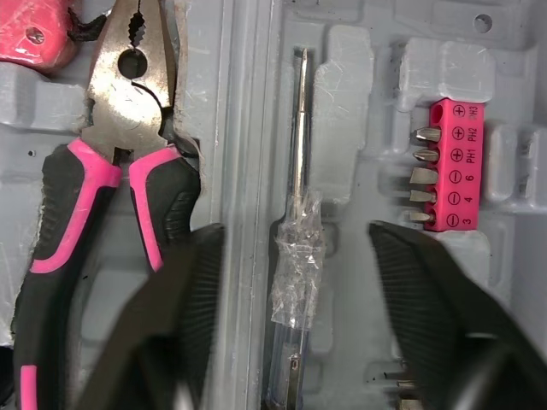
Range to the screwdriver located at <297, 170>? 11.5 cm
Range to the surface at <70, 183>? 10.3 cm
Range to the surface at <307, 219>? 11.6 cm
Range to the surface at <165, 32>? 11.0 cm
Range to the surface at <242, 83>? 11.0 cm
